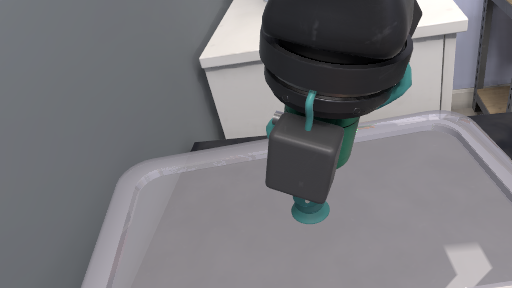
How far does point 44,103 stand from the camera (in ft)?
1.224

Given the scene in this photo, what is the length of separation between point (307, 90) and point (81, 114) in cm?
32.4

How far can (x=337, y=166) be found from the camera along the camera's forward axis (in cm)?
21.6

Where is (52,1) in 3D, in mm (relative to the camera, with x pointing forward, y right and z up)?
(395, -200, 140)

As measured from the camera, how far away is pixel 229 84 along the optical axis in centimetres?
76.6

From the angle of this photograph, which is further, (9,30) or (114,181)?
(114,181)

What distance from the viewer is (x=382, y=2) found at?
0.141 meters

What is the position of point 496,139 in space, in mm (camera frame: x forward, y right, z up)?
(535, 321, 6)

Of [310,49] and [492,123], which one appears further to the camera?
[492,123]

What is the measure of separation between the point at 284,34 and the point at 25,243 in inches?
11.77

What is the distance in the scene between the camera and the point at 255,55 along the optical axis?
2.329 feet

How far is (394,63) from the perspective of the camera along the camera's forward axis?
164 millimetres

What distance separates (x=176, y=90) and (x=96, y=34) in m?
0.211

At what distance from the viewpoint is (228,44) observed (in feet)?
2.472

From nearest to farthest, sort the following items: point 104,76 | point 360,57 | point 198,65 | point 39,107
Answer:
point 360,57 → point 39,107 → point 104,76 → point 198,65

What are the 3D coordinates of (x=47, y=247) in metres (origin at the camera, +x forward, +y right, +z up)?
(0.361, -0.188, -0.093)

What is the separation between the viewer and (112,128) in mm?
476

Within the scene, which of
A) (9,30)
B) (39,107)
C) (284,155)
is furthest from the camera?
(39,107)

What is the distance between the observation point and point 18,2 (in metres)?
0.353

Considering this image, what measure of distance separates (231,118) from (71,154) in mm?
435

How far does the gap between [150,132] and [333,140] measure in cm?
42.5

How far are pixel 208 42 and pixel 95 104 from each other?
0.383m

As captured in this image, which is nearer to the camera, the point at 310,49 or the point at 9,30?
the point at 310,49
